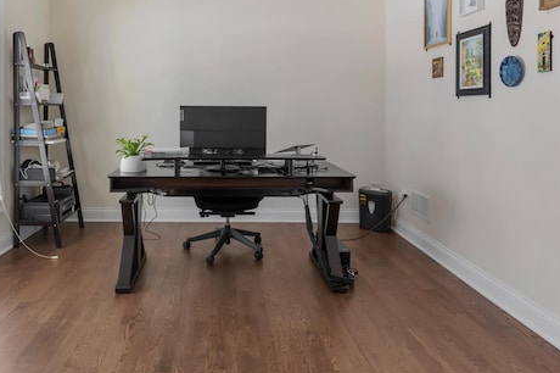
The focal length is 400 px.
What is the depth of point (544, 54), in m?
2.117
